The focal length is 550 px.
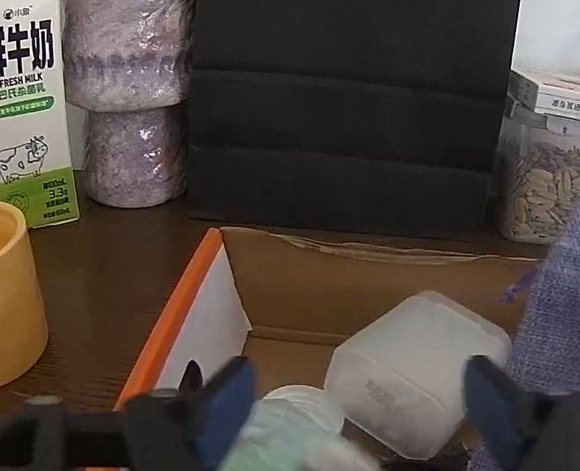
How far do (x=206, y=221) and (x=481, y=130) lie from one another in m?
0.243

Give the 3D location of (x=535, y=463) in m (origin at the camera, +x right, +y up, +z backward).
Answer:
(0.035, -0.034, -0.071)

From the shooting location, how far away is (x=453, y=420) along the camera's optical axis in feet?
0.746

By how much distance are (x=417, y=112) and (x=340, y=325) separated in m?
0.195

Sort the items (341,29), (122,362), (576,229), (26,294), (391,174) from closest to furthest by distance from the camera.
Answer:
1. (576,229)
2. (26,294)
3. (122,362)
4. (341,29)
5. (391,174)

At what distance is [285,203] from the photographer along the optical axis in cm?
46.6

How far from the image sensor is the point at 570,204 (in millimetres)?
434

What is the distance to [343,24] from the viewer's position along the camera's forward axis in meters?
0.402

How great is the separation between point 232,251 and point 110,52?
0.218 m

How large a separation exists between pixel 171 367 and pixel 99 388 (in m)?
0.094

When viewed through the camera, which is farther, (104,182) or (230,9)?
(104,182)

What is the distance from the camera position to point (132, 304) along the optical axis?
0.357 metres

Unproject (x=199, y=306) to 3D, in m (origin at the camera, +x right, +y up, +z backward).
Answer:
(-0.043, -0.033, -0.252)

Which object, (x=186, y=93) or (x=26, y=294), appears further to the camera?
(x=186, y=93)

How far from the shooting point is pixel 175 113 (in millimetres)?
469

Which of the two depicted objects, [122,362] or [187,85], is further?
[187,85]

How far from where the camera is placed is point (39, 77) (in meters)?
0.392

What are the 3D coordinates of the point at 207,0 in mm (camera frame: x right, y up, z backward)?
(-68, 183, -402)

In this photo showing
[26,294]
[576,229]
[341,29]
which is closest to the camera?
[576,229]

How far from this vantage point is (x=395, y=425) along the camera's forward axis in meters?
0.232

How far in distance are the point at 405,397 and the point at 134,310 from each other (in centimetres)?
19.8

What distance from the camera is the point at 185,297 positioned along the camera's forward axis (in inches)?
9.51

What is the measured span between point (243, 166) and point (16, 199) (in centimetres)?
19.7
